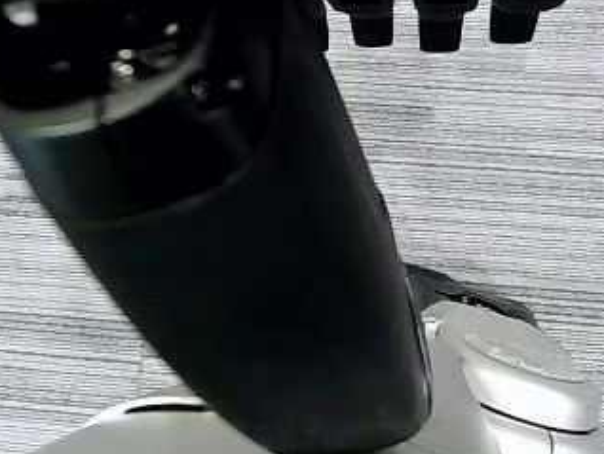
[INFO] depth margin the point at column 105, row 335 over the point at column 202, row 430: 54.3 centimeters
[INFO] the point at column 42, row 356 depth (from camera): 69.2 centimeters
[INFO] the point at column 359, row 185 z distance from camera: 7.2 centimeters
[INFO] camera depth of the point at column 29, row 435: 69.2 centimeters
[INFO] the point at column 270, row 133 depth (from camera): 5.7 centimeters
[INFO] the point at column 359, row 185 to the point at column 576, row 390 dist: 23.4 centimeters
